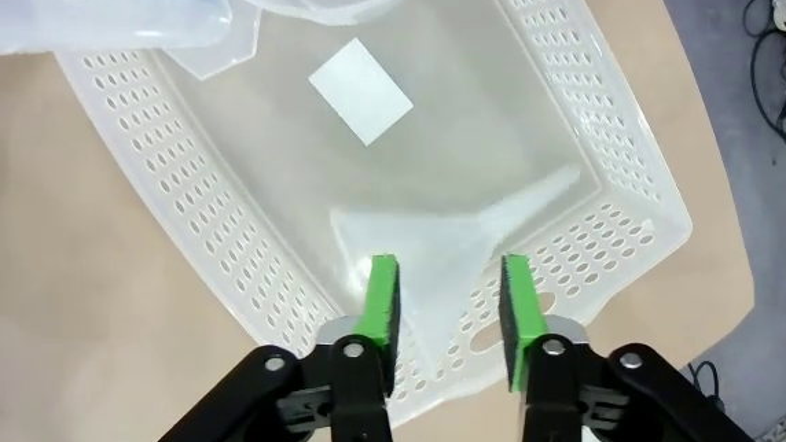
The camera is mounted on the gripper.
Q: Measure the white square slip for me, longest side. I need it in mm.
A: 51 mm
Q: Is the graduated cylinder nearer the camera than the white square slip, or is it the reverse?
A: the graduated cylinder
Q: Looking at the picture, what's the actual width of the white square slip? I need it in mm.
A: 34 mm
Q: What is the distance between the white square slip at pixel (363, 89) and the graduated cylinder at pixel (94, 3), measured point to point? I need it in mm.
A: 169 mm
